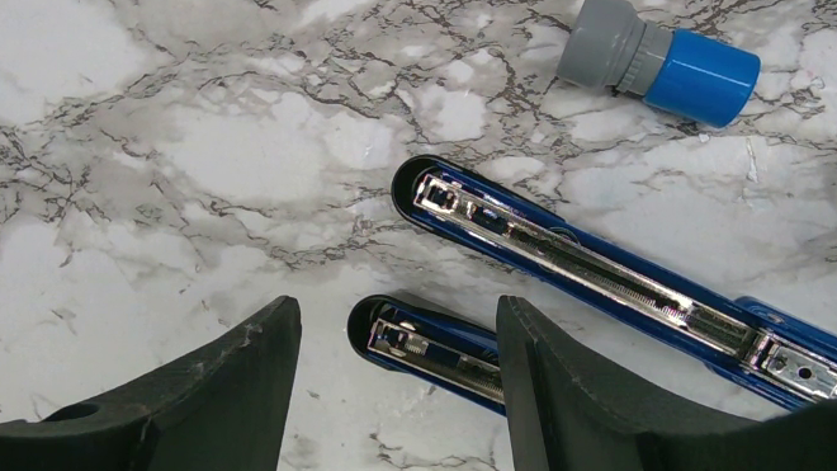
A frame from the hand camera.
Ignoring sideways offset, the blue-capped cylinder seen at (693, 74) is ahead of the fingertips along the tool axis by 8.1 centimetres.
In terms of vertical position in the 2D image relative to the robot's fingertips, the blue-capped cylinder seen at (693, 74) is further up.
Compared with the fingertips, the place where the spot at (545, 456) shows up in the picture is lower.
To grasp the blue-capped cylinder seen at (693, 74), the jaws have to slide right.
